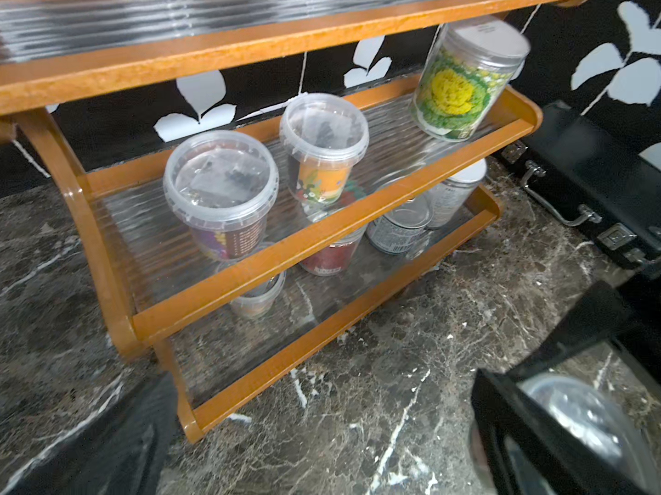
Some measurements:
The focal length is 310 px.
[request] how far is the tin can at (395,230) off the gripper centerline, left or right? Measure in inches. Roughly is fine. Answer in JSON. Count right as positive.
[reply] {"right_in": 3}
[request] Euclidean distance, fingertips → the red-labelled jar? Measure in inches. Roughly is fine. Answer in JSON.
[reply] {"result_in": 11}
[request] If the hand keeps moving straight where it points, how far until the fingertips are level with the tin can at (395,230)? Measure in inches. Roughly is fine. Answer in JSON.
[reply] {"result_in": 11}
